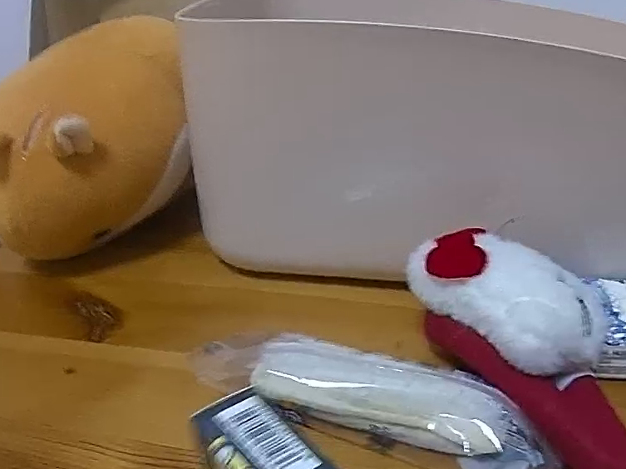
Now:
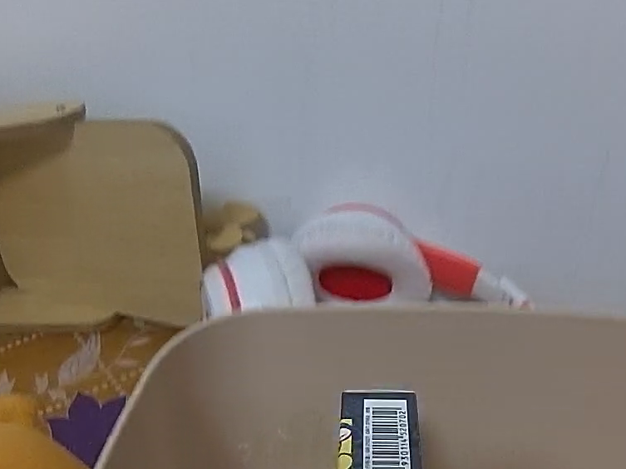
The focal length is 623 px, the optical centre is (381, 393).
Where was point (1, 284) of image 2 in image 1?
hidden
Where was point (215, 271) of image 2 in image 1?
hidden
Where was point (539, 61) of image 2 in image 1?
out of view
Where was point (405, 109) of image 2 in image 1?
out of view
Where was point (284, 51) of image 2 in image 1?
out of view
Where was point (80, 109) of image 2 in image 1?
out of view
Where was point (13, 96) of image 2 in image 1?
out of view
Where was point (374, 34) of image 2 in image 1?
out of view
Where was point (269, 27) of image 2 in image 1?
out of view
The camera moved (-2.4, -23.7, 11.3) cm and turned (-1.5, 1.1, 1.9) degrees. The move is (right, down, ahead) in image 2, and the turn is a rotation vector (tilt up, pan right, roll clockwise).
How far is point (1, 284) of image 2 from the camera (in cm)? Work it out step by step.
In image 1: hidden, so can't triangulate
Depth ~ 39.2 cm
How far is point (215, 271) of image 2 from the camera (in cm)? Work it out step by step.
In image 1: hidden, so can't triangulate
Depth ~ 30.8 cm
